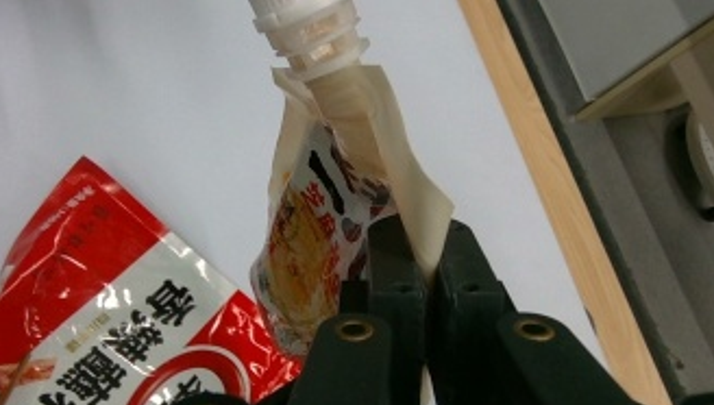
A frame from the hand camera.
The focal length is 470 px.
### Estimate the distance between the camera and the white screw cap at column 297, row 1. Use centimetres. Roughly is fine.
8 centimeters

### Does the spot at pixel column 641, row 301 lie farther from the camera than the pouch at column 334, row 210? True or false?
True

### Measure how far the white screw cap at column 297, row 1 and the spot at pixel column 516, row 353 are from each other. Use centimetres. Roughly is fine.
7 centimeters

### Please report the distance between the lens and the spot at pixel column 516, row 353. Use centimetres. Roughly is fine.
6 centimeters

### Find the depth of the spot at pixel column 575, row 279. Use centimetres. Roughly is fine.
47 centimeters

### Say how far the spot at pixel column 336, row 362 is from the pouch at column 334, row 210. Use centimetres. Roughly is fine.
6 centimeters

### what is distance of the spot at pixel column 632, row 225 to the camera
Use centimetres. Roughly is fine.
146 centimeters

### distance camera the spot at pixel column 288, row 3
Use centimetres. Roughly is fine.
8 centimeters

